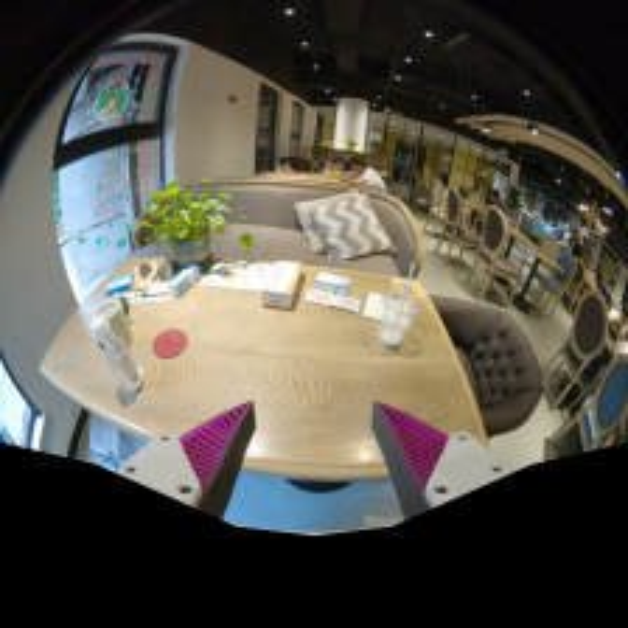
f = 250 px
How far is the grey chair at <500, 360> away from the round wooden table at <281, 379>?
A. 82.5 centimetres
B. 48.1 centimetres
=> A
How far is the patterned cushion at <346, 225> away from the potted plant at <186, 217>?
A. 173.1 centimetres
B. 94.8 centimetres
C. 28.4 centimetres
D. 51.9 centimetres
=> B
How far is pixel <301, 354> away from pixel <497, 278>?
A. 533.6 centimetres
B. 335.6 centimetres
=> B
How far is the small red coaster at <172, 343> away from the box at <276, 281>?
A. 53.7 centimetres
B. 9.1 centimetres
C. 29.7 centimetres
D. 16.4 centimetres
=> C
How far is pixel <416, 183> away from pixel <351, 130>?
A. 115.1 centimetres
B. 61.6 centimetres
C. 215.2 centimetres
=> C
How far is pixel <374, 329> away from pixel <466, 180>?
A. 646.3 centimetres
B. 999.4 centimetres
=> A
